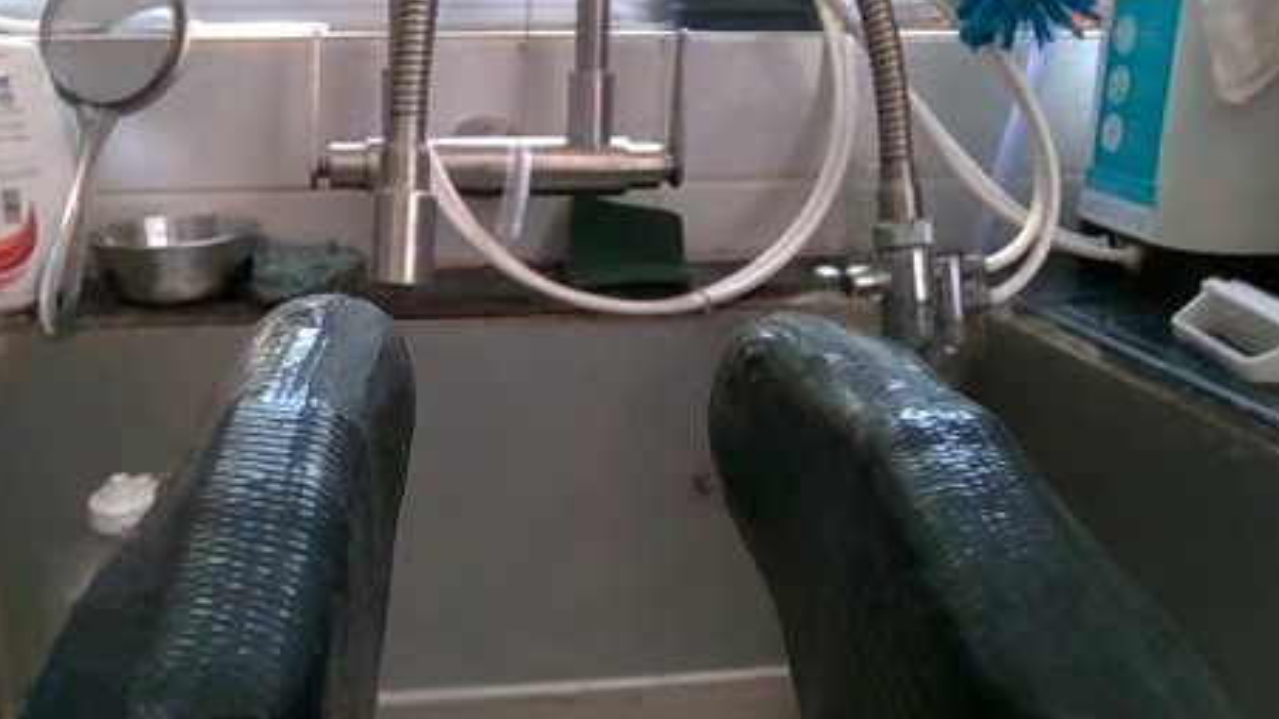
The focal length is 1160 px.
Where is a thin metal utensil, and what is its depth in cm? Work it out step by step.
Position in the image: (117, 21)
Opposite edges: (42, 33), (174, 75)
Apparent span = √((174 - 42)² + (75 - 33)²) = 139 px
Physical span ≈ 6.9 cm
Depth = focal length · physical span / apparent span = 1160 · 6.9 / 139 = 57.6 cm
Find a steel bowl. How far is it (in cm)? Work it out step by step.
Position in the image: (159, 261)
Opposite edges: (97, 260), (250, 260)
Apparent span = 250 - 97 = 153 px
Physical span ≈ 7.2 cm
Depth = focal length · physical span / apparent span = 1160 · 7.2 / 153 = 54.6 cm
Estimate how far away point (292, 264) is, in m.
0.568
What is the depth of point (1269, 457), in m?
0.400
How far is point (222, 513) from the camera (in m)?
0.065
